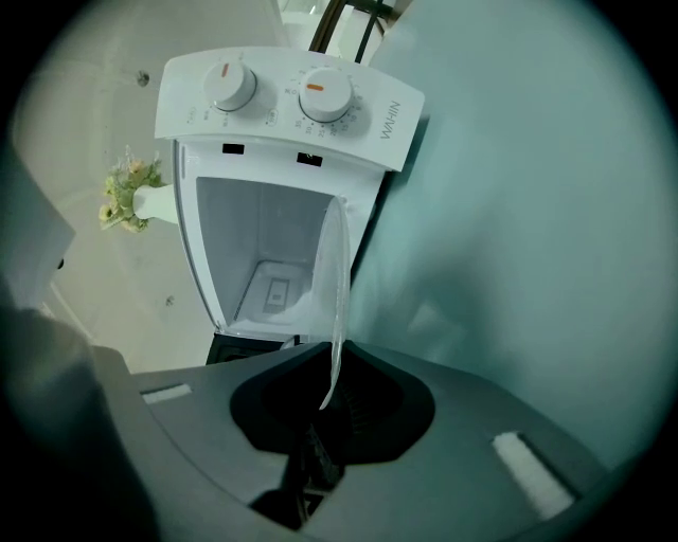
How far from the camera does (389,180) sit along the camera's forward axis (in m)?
0.18

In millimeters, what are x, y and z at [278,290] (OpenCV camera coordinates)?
(-175, 71, 438)

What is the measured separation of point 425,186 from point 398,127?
5.7 centimetres

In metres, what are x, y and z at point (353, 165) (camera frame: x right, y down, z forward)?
(0.014, -0.105, 0.151)

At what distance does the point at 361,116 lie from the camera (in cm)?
10.1

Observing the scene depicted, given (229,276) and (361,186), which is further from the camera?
(229,276)

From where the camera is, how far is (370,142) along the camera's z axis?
0.12 meters

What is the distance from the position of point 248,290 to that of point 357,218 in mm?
341

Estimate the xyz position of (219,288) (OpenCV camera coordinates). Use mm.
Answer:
(-205, 39, 236)

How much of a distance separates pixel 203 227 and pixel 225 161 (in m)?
0.09

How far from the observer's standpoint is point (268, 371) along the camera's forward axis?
0.06 m

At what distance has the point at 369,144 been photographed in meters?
0.12

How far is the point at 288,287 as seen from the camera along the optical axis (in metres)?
0.46

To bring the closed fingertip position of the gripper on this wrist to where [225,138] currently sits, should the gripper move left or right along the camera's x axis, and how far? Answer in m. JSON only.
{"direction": "left", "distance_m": 0.100}

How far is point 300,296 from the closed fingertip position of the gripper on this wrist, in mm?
328

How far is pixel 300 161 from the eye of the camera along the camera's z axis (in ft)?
0.47

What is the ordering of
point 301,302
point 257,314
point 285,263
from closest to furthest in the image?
point 257,314 → point 301,302 → point 285,263

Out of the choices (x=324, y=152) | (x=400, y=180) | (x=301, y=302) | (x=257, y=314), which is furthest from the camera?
(x=301, y=302)

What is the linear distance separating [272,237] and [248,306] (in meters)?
0.21

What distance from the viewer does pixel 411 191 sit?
14.1cm

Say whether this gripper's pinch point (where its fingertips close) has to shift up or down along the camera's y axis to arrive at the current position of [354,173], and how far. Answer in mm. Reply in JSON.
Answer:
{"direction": "up", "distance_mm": 152}

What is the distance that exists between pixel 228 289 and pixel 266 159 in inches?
9.76

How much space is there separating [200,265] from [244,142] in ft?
0.58

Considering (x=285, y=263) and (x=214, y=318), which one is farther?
(x=285, y=263)

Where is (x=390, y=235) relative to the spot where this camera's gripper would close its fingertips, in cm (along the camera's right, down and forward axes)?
(6.3, -8.7, 6.5)

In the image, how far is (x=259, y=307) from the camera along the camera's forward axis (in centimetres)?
36.1
